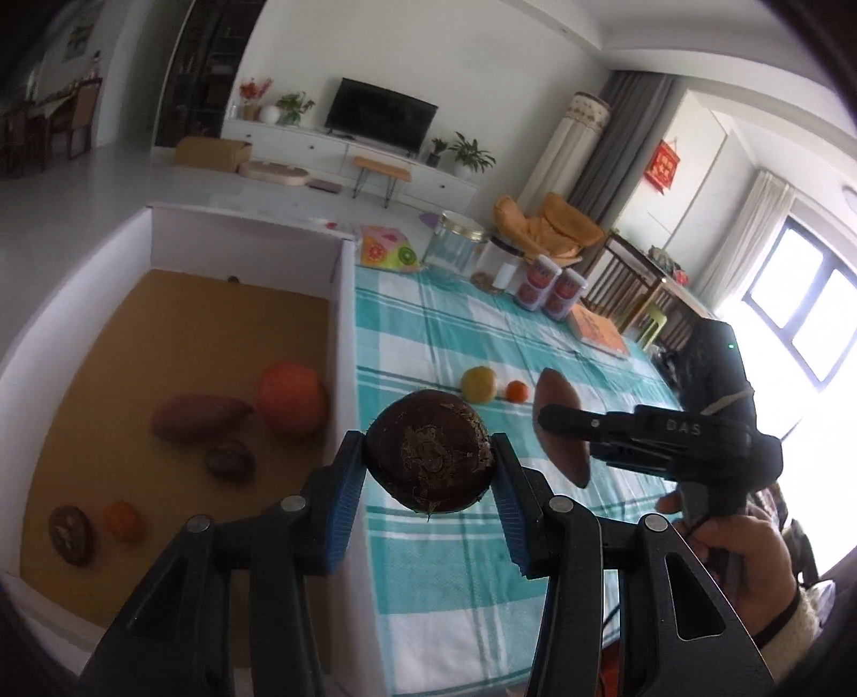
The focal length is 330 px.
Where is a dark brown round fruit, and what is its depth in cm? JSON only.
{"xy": [429, 455], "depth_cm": 10.2}
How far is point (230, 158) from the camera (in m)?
1.900
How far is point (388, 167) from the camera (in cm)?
236.0
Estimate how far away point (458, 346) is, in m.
0.507
